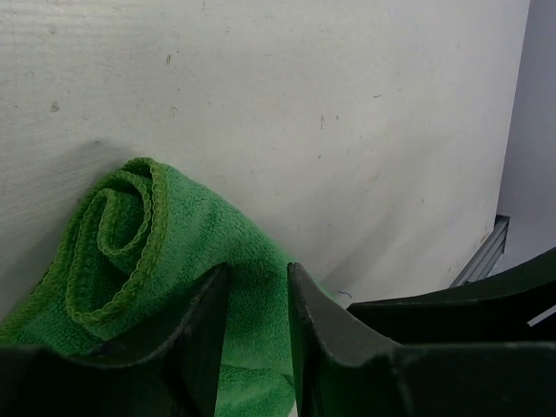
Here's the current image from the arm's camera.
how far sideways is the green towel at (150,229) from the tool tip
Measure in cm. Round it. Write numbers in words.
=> Left three centimetres
